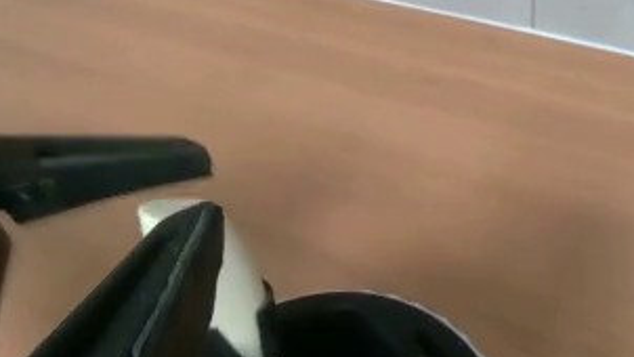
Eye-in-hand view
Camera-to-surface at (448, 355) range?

0.262 m or so.

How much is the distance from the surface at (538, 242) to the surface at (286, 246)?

Straight line: 0.209 m.

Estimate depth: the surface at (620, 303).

About 0.474 m.

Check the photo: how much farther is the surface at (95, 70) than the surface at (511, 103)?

The gap is 0.196 m.

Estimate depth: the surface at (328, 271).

It's 0.559 m away.

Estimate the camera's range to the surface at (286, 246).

0.588 m, roughly.

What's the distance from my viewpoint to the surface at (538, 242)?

About 0.528 m.

